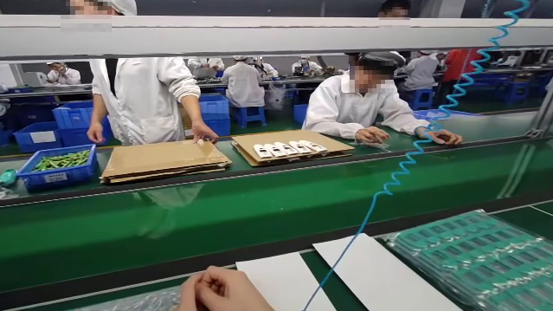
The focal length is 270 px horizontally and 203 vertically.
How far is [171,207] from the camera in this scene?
147.3 centimetres

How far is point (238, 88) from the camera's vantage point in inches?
134.93

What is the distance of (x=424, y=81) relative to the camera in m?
4.83

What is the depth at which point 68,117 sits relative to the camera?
2811 millimetres

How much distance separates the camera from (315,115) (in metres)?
1.35

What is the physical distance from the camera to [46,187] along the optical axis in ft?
2.35

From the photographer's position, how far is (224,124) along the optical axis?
341.2 centimetres

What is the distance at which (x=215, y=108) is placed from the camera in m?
3.00

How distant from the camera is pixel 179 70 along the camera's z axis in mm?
1035
